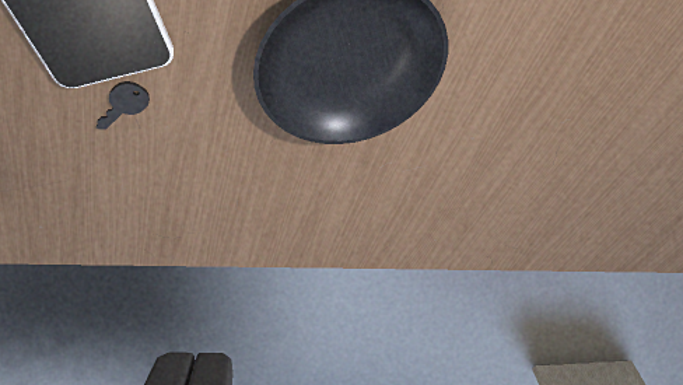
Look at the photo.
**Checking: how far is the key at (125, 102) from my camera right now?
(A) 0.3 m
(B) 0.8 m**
(A) 0.3 m

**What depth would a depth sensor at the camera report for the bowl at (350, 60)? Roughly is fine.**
0.4 m

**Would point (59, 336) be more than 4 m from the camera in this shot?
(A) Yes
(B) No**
(B) No

